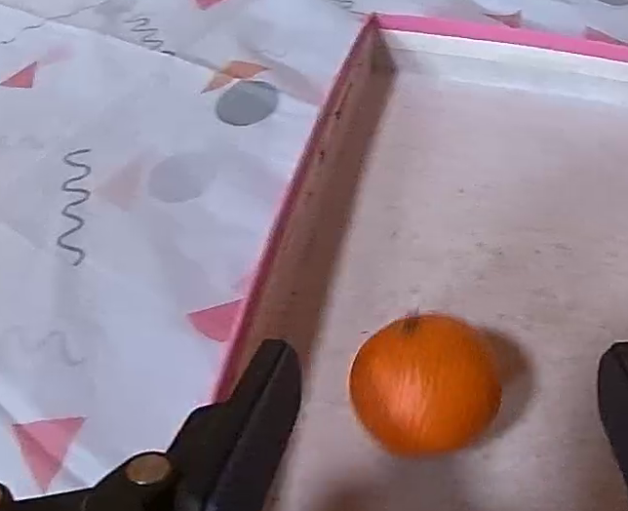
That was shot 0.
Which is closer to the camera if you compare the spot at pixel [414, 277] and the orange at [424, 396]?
The orange at [424, 396]
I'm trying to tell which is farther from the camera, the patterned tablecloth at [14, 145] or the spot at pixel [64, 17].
The spot at pixel [64, 17]
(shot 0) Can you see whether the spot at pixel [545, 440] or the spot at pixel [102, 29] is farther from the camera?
The spot at pixel [102, 29]
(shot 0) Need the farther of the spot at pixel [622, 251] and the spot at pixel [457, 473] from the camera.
The spot at pixel [622, 251]
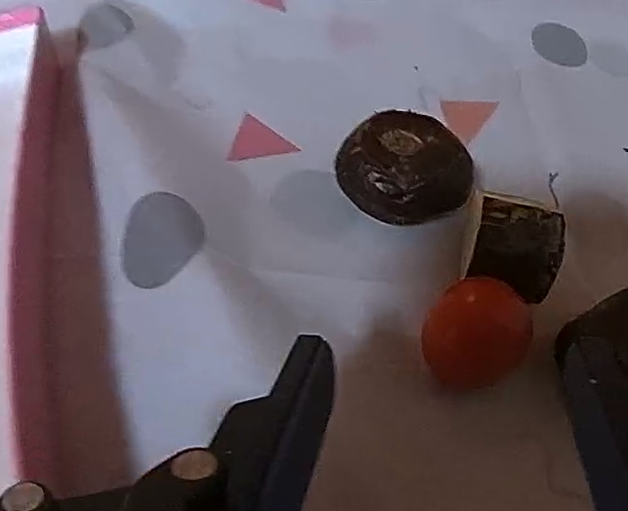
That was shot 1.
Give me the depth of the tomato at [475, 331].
14.9 cm
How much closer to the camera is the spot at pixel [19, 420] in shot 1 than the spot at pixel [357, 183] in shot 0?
11.1 cm
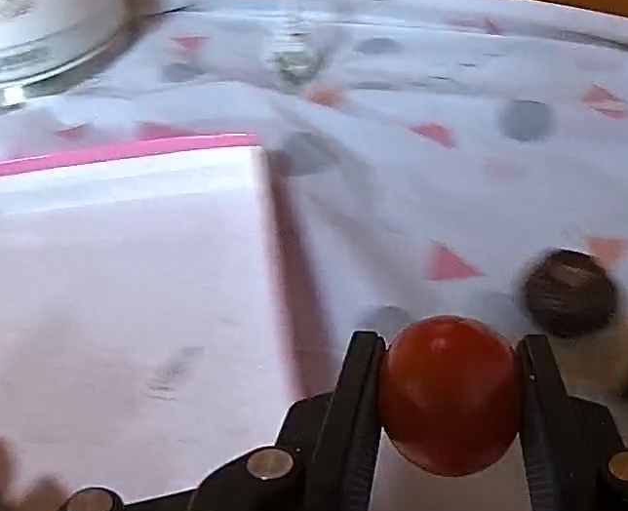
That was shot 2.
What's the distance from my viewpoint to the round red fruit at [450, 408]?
10.0 cm
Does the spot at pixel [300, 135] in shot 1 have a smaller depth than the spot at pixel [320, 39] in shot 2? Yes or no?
Yes
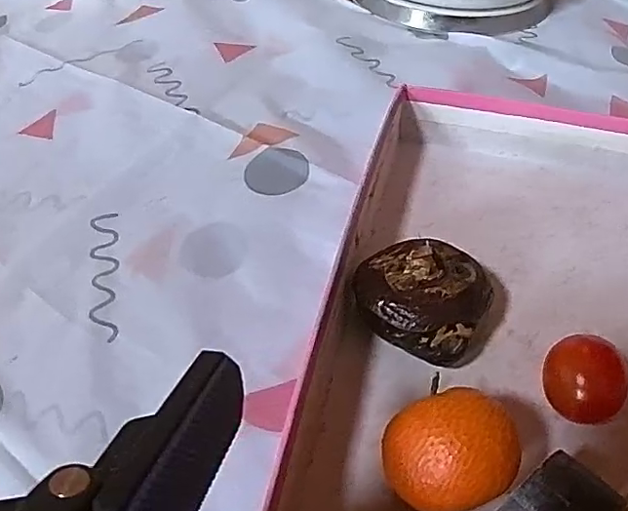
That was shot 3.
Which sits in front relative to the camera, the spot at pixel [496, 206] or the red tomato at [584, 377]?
The red tomato at [584, 377]
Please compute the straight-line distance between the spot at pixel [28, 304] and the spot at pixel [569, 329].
21.5 cm
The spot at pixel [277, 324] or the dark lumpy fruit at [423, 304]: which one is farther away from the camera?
The spot at pixel [277, 324]
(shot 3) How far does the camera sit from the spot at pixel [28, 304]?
23.0 cm
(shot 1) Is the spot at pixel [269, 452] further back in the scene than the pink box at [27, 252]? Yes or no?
No
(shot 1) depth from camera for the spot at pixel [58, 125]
21.6 cm
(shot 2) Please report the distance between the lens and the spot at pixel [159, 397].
22.0 cm
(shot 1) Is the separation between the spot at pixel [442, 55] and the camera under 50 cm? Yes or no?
Yes
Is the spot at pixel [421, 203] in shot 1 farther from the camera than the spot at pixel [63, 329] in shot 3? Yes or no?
No
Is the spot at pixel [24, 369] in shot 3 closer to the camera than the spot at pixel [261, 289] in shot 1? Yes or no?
No
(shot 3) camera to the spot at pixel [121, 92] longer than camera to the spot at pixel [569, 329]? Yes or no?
Yes
